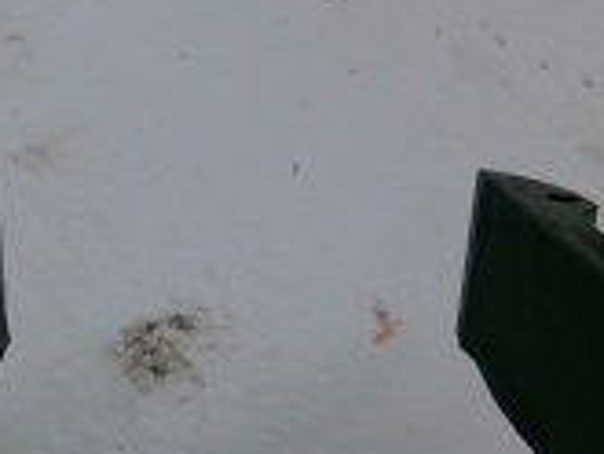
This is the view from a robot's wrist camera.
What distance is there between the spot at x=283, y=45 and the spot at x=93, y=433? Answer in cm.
approx. 14.5cm
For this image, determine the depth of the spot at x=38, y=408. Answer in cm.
approx. 17.4cm
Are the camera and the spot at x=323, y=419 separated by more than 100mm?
yes
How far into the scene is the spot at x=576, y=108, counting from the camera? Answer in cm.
approx. 26.2cm
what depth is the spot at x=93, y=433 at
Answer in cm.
approx. 17.3cm
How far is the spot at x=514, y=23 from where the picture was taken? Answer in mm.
approx. 286mm
